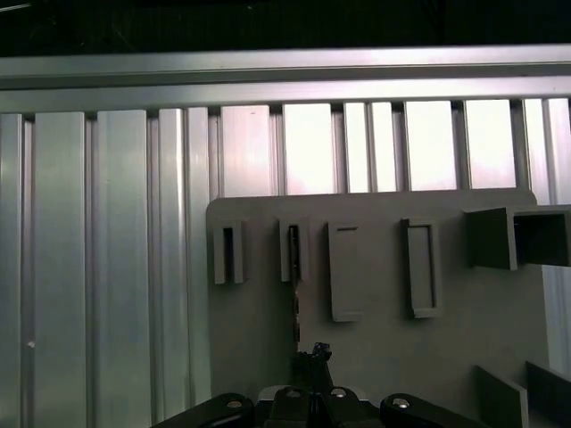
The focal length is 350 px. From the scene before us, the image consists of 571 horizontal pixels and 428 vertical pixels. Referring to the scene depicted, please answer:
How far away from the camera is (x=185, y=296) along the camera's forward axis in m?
0.22

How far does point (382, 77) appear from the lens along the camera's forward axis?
0.23m

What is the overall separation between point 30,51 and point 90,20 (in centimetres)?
19.1

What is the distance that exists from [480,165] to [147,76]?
0.23 metres

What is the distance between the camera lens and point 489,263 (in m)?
0.20

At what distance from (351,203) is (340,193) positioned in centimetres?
1.2

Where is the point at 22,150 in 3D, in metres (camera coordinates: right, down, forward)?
(-0.169, -0.043, 0.224)

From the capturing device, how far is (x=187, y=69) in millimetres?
228

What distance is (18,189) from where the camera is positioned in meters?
0.22

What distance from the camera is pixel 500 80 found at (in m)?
0.23

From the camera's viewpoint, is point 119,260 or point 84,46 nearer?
point 119,260

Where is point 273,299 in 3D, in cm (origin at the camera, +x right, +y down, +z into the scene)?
(-0.8, 5.0, 21.6)

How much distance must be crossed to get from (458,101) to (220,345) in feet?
0.72

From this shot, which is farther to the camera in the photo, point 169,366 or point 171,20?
point 171,20

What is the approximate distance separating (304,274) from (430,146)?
11.9 centimetres

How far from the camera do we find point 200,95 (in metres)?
0.23

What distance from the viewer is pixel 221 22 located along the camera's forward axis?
1.02 metres

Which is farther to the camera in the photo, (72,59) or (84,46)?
(84,46)

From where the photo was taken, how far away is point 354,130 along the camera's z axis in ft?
0.75

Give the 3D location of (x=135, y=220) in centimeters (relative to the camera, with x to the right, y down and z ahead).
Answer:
(-9.5, 0.2, 22.2)

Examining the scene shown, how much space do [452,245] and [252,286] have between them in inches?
5.00
